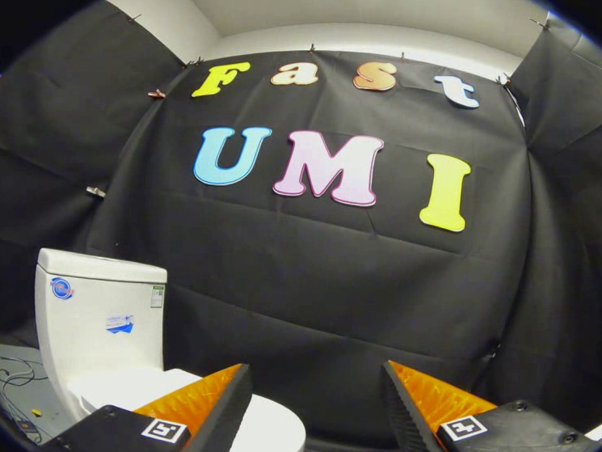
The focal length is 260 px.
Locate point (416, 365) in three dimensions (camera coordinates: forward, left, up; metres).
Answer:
(0.615, -0.335, -0.457)

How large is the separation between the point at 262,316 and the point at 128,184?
3.571 ft

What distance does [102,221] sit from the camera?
111.3 centimetres

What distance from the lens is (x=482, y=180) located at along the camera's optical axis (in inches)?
31.13

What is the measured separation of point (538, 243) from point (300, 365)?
0.901m

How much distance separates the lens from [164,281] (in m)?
0.633

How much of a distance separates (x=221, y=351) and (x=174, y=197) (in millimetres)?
743

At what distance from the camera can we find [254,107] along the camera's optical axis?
3.844 feet

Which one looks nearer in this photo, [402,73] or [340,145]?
[340,145]

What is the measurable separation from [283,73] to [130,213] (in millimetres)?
1165

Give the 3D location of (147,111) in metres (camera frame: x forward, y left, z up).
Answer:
(1.303, 0.957, 0.845)

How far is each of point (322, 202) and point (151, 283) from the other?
1.967 ft

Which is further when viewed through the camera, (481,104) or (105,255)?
(105,255)

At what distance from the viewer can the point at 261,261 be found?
85.6 cm

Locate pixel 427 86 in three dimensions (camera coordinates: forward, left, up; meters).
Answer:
(1.039, -0.597, 0.829)

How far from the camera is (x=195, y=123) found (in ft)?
4.023

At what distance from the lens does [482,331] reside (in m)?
0.595

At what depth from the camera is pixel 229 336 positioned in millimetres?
784

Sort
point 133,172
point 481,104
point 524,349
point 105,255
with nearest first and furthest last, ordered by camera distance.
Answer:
point 524,349, point 481,104, point 105,255, point 133,172

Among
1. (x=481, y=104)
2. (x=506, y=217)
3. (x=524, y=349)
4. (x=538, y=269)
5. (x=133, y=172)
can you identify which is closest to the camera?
(x=524, y=349)

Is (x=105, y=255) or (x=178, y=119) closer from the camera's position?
(x=105, y=255)

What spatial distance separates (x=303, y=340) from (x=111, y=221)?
3.846ft

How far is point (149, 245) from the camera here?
1015 millimetres
